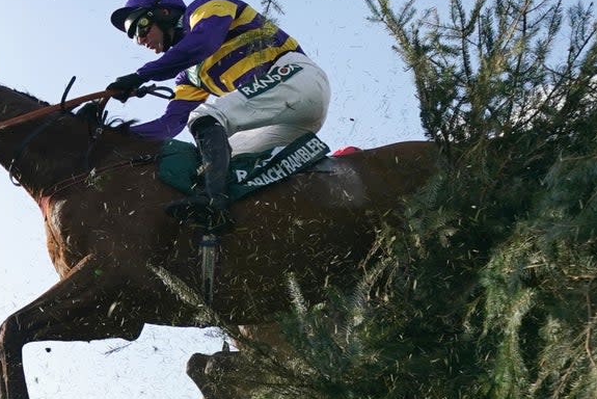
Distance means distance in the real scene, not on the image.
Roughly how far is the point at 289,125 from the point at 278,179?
15.2 inches

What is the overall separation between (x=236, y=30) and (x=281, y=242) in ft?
4.26

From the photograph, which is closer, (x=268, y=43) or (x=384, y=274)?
(x=384, y=274)

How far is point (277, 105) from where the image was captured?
5425 millimetres

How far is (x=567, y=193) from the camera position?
347cm

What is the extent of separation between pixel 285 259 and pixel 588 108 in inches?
65.7

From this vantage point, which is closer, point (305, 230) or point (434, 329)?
point (434, 329)

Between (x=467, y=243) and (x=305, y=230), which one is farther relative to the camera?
(x=305, y=230)

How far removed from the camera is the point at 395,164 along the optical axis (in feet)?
16.9

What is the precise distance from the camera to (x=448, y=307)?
3.87 m

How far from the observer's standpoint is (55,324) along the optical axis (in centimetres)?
509

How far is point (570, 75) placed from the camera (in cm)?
423

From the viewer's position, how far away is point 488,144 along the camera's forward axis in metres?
4.17

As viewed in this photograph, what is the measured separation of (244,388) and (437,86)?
1.49 m

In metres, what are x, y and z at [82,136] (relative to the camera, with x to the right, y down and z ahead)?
(-1.26, -0.37, 5.86)

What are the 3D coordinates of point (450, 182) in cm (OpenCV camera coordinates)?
(59, -6, 405)

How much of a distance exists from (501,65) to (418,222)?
728 millimetres

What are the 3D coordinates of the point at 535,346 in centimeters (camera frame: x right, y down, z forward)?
(78, 49, 337)

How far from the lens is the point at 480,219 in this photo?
3.96m

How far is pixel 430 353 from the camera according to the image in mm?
3776

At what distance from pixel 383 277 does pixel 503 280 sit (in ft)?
2.94
